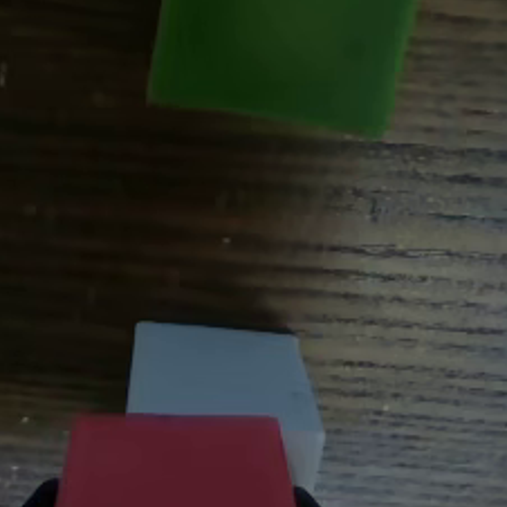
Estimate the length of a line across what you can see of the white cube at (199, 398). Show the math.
Actual size ~ 2.7 cm
Edges: (129, 389), (320, 415)
Apparent size = sqrt((320 - 129)**2 + (415 - 389)**2) = 193 px
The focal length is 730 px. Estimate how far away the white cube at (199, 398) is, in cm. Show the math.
Distance = focal length * actual size / apparent size = 730 * 2.7 / 193 = 10.2 cm
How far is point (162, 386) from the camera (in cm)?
10.2
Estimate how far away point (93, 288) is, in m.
0.113
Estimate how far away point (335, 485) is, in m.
0.127
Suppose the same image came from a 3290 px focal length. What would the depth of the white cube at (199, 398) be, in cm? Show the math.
Distance = focal length * actual size / apparent size = 3290 * 2.7 / 193 = 46.0 cm
